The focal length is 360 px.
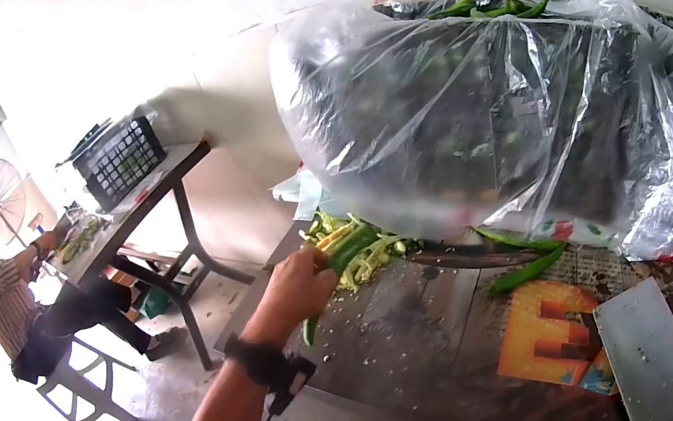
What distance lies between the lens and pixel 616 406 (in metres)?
0.230

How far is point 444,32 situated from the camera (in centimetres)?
35.6

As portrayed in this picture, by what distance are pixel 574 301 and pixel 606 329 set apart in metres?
0.074

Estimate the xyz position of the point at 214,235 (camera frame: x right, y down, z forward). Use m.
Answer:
(-0.618, 0.106, 1.726)

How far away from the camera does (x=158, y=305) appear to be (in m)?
1.689

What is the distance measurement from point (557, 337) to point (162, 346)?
5.808 ft

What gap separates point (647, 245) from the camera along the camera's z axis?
0.981 feet

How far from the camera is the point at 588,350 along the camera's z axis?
0.291m

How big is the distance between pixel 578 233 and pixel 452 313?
0.201 meters

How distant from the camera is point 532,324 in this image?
13.33 inches

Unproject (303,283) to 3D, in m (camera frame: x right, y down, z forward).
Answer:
(-0.034, 0.072, 0.352)

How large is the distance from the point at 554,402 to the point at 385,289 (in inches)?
10.03

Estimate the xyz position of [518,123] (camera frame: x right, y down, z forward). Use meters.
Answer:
(0.196, -0.104, 0.353)

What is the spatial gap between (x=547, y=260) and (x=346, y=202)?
12.00 inches

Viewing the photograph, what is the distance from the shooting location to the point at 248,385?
0.279 meters

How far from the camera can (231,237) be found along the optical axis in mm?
1672

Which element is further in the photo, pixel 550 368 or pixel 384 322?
pixel 384 322

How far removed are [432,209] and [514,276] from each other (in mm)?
166

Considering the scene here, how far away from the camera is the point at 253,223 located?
61.81 inches
